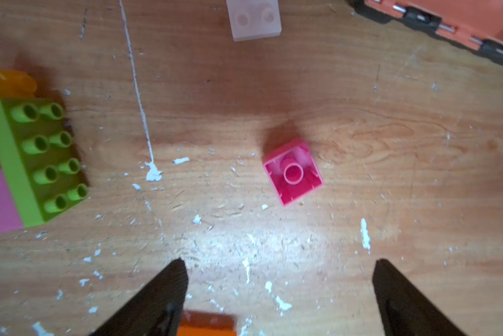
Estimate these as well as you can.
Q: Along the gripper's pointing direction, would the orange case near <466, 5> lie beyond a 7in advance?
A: no
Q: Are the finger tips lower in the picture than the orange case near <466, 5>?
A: yes
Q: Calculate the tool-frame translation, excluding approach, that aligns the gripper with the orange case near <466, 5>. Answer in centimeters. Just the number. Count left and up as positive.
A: [-10, 10]
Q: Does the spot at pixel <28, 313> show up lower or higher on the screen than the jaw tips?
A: lower
